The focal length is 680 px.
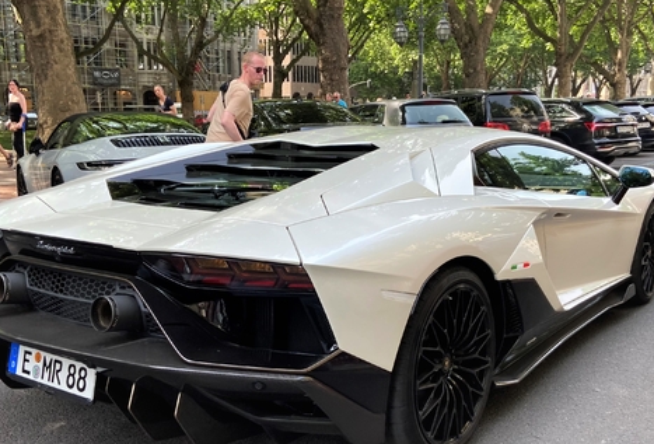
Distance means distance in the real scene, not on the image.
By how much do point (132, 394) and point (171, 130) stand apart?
6.46 meters

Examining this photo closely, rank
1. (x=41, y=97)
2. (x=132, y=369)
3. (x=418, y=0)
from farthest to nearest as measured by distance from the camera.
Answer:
(x=418, y=0) > (x=41, y=97) > (x=132, y=369)

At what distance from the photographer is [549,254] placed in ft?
11.3

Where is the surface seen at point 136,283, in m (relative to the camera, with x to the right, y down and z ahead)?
(-0.66, 0.21, 2.34)

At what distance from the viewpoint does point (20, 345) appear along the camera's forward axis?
2.59m

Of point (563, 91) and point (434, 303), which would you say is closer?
point (434, 303)

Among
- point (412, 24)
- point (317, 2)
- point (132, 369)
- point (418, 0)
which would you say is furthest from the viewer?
point (412, 24)

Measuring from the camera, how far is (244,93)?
21.9 feet

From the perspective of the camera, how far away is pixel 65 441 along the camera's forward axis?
116 inches

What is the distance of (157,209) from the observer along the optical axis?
2913 mm

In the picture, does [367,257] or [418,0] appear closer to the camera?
[367,257]

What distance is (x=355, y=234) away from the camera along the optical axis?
7.92 feet

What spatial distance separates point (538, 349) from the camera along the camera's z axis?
3.43m

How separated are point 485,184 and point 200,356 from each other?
5.66ft

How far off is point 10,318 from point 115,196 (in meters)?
0.80

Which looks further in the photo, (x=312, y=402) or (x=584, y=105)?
(x=584, y=105)

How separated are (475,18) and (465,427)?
63.3ft

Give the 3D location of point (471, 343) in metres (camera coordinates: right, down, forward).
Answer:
(0.61, 0.51, 2.89)

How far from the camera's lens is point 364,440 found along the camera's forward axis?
2415mm

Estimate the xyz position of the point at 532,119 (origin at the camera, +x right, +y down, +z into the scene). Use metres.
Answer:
(3.86, -1.92, 12.78)

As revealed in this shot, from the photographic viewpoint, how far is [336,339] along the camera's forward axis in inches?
89.4

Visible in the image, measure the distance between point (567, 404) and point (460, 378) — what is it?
87 cm

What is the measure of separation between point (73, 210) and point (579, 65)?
60061 mm
